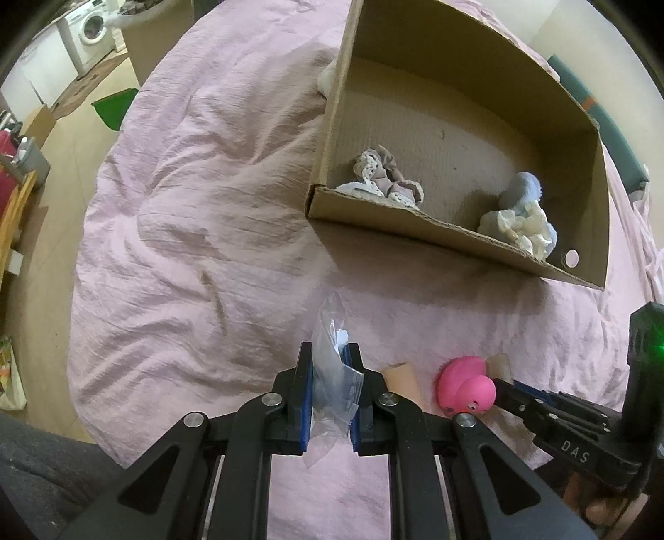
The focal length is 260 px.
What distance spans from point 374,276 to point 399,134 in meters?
0.130

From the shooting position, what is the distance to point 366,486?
0.125 m

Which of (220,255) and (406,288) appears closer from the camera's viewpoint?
(220,255)

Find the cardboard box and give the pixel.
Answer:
(456, 244)

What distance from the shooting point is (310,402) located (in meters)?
0.085

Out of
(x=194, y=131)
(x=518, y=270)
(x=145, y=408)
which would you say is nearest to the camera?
(x=145, y=408)

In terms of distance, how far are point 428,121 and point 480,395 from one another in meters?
0.234

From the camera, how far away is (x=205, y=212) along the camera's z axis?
0.161m

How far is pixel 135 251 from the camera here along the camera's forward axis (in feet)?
0.505

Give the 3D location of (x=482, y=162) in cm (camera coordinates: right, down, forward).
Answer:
(15.6, -12.1, 20.5)

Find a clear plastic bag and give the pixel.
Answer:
[333, 373]

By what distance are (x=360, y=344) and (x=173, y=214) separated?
163mm

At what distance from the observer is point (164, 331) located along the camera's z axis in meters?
0.144

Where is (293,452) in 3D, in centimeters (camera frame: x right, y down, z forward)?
(-1.1, 5.2, 6.5)

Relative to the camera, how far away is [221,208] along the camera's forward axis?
0.164 m

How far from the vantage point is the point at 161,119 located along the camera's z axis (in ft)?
0.587

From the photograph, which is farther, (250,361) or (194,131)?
(194,131)

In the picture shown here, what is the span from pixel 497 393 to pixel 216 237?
0.225 meters

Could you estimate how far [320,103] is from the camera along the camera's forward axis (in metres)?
0.208
